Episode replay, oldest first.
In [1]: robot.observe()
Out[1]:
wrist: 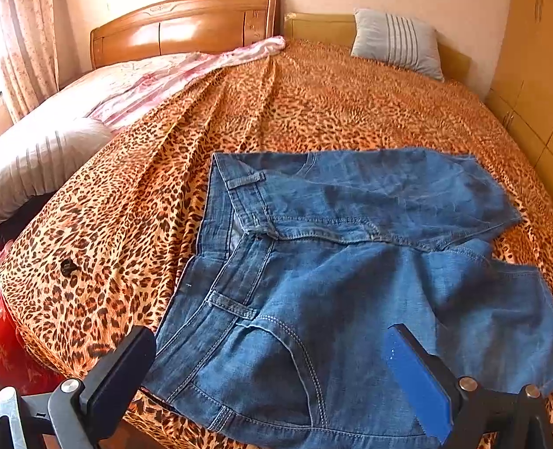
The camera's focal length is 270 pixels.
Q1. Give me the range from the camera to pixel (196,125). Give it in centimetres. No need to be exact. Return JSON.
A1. {"answer_cm": 52}

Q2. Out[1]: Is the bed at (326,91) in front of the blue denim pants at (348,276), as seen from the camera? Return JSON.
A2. {"answer": false}

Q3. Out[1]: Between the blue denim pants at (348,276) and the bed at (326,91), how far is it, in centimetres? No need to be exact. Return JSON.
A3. {"answer_cm": 62}

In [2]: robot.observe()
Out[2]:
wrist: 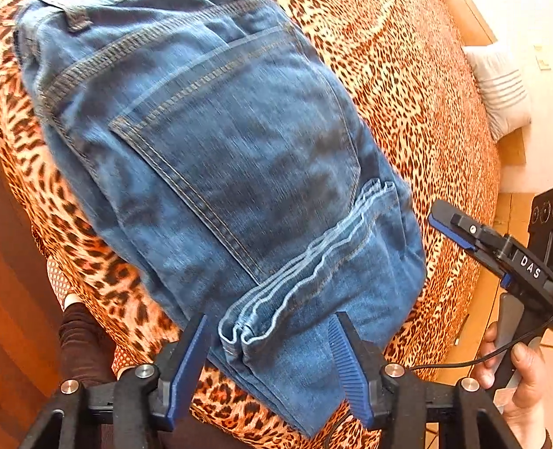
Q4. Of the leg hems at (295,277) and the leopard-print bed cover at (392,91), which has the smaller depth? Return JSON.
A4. {"answer": "leg hems"}

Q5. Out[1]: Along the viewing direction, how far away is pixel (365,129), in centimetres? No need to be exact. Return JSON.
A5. {"answer_cm": 55}

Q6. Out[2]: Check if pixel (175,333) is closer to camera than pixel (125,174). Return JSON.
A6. {"answer": false}

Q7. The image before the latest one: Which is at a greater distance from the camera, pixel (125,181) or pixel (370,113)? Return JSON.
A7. {"answer": "pixel (370,113)"}

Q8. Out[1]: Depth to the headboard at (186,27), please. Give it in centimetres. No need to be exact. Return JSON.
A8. {"answer_cm": 163}

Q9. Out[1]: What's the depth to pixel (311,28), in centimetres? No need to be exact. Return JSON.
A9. {"answer_cm": 148}

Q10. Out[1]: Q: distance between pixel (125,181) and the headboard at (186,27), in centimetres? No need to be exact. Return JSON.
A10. {"answer_cm": 199}

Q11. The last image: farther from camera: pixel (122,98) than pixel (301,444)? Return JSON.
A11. {"answer": false}

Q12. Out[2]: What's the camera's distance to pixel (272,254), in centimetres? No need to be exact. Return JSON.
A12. {"answer_cm": 19}

